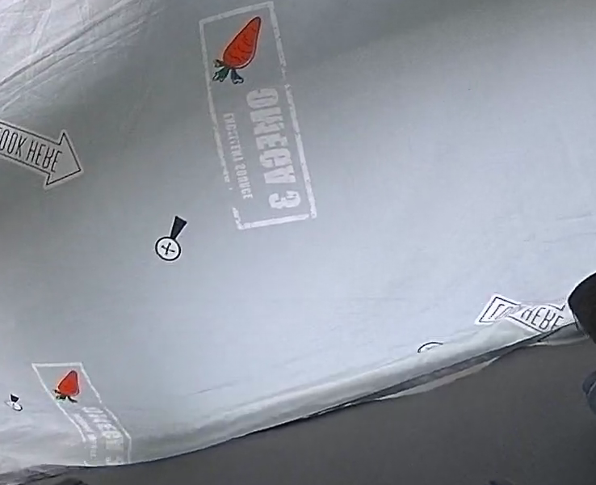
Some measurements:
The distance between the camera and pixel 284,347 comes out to 0.702 m.
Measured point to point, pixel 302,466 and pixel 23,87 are 0.567 m apart.
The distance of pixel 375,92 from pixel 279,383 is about 0.364 m.
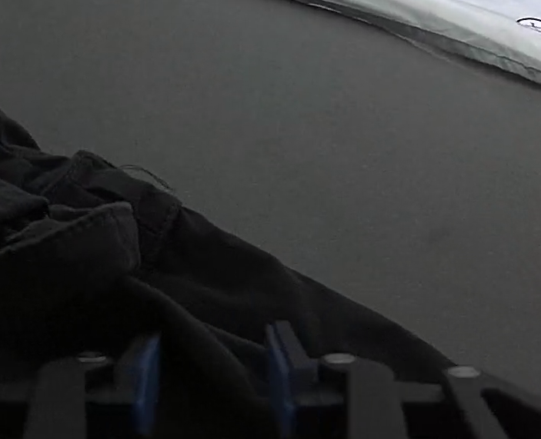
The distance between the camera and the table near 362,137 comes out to 0.325 m.
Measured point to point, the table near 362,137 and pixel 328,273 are 0.099 m apart.
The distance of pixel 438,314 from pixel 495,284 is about 0.044 m.
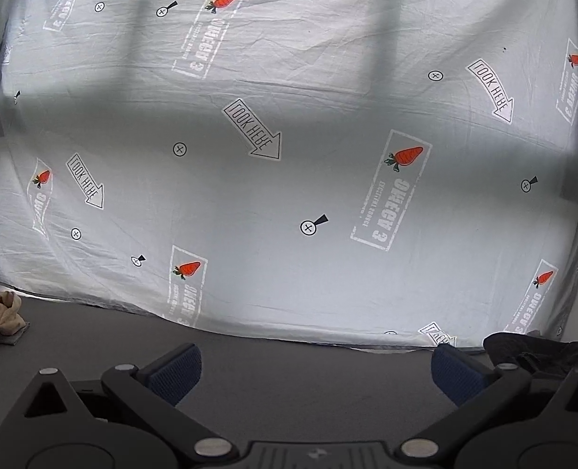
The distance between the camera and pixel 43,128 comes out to 0.715 m.
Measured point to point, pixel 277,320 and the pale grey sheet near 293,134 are 0.399 m apart.
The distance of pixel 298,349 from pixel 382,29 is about 0.719 m.
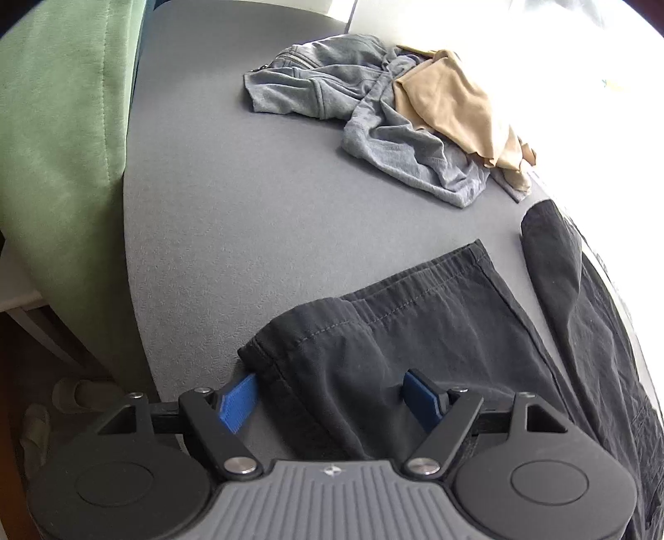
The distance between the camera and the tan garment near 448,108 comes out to 0.345 m.
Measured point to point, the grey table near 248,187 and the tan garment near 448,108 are 0.304 m apart.
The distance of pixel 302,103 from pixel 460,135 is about 0.209 m.
